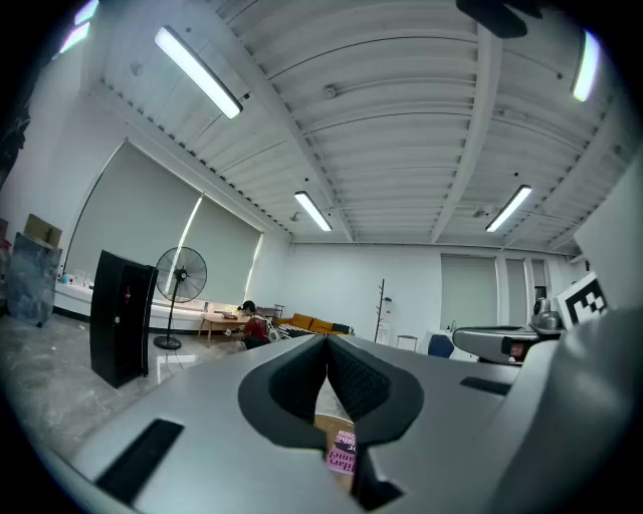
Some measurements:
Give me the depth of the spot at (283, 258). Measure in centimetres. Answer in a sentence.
The z-distance from the camera to the spot at (283, 258) is 429.2 centimetres.
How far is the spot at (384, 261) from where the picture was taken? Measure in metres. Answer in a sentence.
Looking through the camera, the spot at (384, 261) is about 3.345 metres away.
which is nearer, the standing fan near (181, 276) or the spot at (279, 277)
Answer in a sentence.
From the camera's viewpoint, the closer of the standing fan near (181, 276) and the spot at (279, 277) is the standing fan near (181, 276).
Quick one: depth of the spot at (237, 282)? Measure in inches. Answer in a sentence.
Measured from the camera, the spot at (237, 282) is 124.1 inches away.
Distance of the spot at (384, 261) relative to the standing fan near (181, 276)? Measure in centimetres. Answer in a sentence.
In the real scene, the standing fan near (181, 276) and the spot at (384, 261) are separated by 378.7 centimetres, point to point.
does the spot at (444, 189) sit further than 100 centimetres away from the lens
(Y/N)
Y
